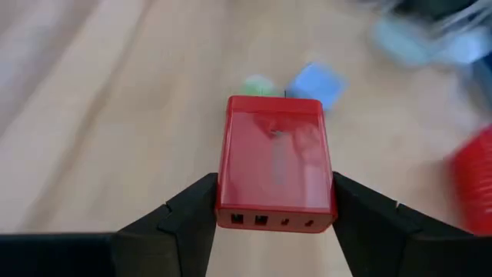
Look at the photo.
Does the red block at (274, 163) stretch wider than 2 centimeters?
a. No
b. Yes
b.
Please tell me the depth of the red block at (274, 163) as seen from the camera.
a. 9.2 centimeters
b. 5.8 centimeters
a.
